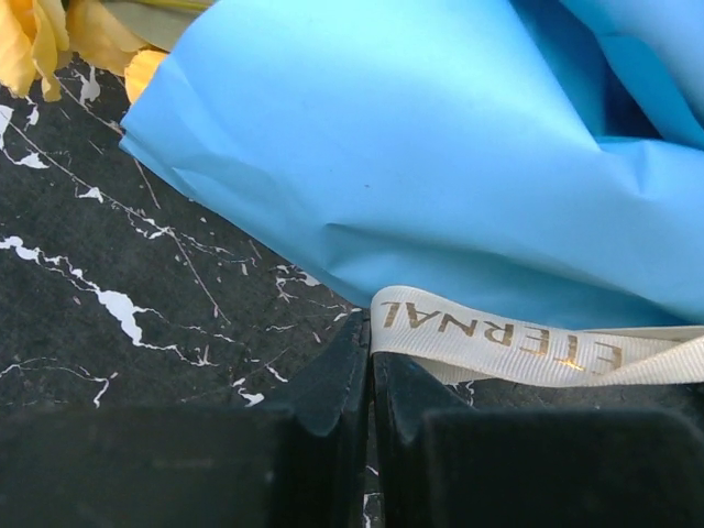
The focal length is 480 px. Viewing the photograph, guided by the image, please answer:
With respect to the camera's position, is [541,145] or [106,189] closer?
[541,145]

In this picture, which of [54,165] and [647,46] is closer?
[647,46]

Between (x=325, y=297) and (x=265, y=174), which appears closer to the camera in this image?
(x=265, y=174)

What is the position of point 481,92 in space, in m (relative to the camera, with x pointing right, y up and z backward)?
(0.027, 0.036, -0.098)

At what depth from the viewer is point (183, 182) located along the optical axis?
0.120m

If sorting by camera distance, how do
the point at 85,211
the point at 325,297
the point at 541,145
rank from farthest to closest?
the point at 85,211
the point at 325,297
the point at 541,145

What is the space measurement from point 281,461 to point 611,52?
11.5cm

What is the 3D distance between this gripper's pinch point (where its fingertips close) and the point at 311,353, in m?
0.052

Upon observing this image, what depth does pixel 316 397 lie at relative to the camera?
0.083 meters

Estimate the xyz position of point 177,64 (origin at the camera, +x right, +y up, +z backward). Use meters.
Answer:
(-0.039, 0.045, -0.110)

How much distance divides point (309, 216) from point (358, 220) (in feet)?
0.040

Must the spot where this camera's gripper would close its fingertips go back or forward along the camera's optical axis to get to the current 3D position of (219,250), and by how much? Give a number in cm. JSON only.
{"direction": "forward", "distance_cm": 5.3}

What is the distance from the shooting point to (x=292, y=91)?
4.21 inches

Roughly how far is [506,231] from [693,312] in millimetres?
48

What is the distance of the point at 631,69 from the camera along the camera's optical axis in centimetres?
10.5

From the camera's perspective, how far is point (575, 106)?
109 mm

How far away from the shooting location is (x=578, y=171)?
9.5cm

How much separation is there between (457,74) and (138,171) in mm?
159

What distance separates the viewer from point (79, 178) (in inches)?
8.46

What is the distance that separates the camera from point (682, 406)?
16.7 centimetres

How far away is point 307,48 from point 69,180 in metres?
0.161

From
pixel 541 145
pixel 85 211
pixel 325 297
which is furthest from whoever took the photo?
pixel 85 211

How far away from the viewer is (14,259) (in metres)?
0.219

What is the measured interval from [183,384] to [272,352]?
41 millimetres

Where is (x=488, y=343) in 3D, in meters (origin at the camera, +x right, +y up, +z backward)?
(0.033, -0.019, -0.112)

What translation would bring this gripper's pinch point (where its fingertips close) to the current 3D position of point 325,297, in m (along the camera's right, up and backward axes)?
(-0.016, 0.006, -0.044)

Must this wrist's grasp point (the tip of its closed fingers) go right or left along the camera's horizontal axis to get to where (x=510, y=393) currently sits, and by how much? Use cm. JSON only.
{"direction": "right", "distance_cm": 5.5}
